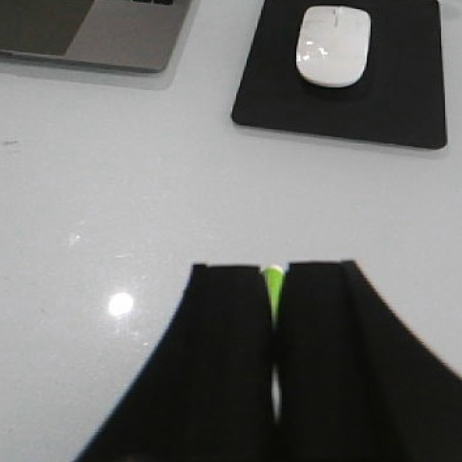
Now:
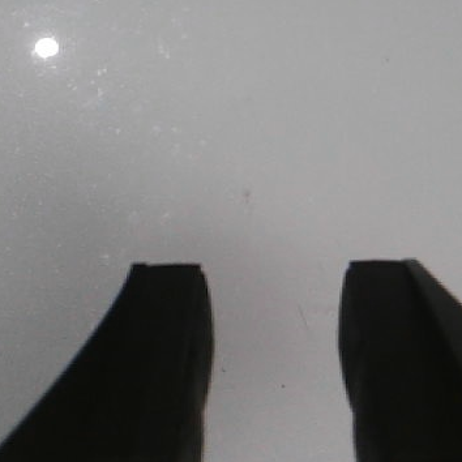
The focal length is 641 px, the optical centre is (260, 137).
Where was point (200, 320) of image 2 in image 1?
on the gripper
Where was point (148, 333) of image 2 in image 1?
on the gripper
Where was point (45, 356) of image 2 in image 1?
out of view
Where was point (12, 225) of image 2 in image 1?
out of view
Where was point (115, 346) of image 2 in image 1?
on the gripper
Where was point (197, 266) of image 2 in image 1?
on the gripper
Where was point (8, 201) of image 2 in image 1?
out of view
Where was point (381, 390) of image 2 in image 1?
on the gripper
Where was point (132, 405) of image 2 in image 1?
on the gripper
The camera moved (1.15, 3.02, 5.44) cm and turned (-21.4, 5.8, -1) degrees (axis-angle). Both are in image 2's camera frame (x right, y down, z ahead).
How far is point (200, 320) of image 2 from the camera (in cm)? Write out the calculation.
In image 1: it moves with the camera, so can't triangulate
Depth by eye ≈ 9.9 cm
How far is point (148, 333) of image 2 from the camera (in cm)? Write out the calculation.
In image 1: it moves with the camera, so can't triangulate
Depth by eye ≈ 8.9 cm
